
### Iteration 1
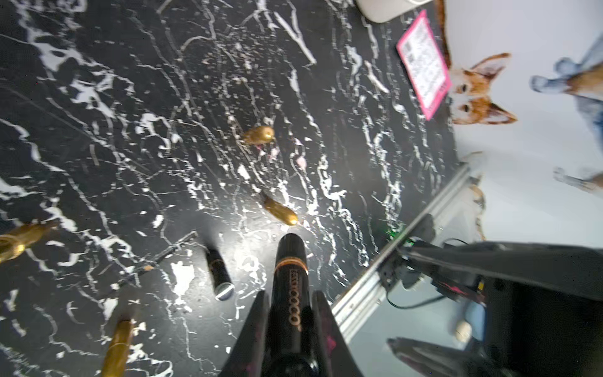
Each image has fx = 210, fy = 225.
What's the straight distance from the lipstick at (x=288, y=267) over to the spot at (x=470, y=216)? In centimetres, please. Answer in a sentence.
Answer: Going straight from the lipstick at (x=288, y=267) to the spot at (x=470, y=216) covers 72.9cm.
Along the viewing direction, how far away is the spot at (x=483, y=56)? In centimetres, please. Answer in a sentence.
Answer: The distance from the camera to the spot at (x=483, y=56) is 44.9cm.
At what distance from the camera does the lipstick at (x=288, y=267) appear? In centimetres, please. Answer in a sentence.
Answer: Measured from the camera, the lipstick at (x=288, y=267) is 11.1cm away.
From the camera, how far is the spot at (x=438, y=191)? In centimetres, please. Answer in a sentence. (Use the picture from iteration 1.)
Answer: The camera depth at the spot at (x=438, y=191) is 52.5cm.
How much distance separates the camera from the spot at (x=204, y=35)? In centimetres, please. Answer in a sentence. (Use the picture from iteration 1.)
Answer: Along the camera's viewing axis, the spot at (x=204, y=35) is 24.3cm out.

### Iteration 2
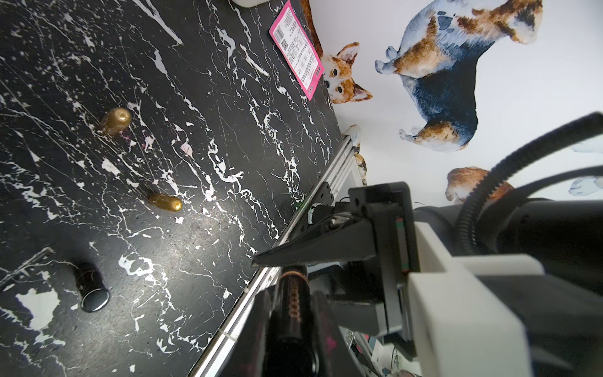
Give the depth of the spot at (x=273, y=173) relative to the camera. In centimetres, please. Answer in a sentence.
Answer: From the viewpoint of this photo, the spot at (x=273, y=173) is 44.7cm away.
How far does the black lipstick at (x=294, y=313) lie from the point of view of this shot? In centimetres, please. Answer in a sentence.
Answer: The camera depth at the black lipstick at (x=294, y=313) is 9.0cm.
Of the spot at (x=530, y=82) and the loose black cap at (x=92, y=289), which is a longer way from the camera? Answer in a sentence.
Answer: Ranking the spot at (x=530, y=82) and the loose black cap at (x=92, y=289) by depth, the farther comes out as the spot at (x=530, y=82).

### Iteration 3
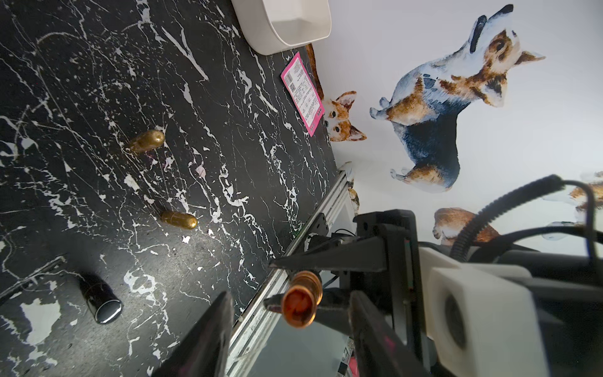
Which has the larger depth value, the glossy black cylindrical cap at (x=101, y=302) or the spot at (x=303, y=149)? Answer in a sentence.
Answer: Comparing the glossy black cylindrical cap at (x=101, y=302) with the spot at (x=303, y=149), the object at greater depth is the spot at (x=303, y=149).
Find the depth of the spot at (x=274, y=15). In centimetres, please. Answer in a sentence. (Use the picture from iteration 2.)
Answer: The spot at (x=274, y=15) sits 43.4cm from the camera.
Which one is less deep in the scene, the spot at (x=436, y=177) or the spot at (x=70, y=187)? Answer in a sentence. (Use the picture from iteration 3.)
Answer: Of the two, the spot at (x=436, y=177) and the spot at (x=70, y=187), the one nearest the camera is the spot at (x=70, y=187).
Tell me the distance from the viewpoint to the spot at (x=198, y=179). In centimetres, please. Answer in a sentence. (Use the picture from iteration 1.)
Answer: The distance between the lens and the spot at (x=198, y=179) is 25.8cm.
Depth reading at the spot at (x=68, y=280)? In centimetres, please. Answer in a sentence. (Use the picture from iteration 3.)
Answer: The spot at (x=68, y=280) appears at a camera distance of 21.9cm.
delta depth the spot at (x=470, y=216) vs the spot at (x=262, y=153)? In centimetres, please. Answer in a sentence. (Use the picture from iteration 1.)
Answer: The offset in depth of the spot at (x=470, y=216) relative to the spot at (x=262, y=153) is 32.4cm.
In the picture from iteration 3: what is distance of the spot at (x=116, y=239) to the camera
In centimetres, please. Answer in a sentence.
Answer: From the look of it, the spot at (x=116, y=239) is 25.0cm from the camera.
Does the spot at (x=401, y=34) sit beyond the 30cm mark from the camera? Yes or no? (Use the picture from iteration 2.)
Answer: Yes
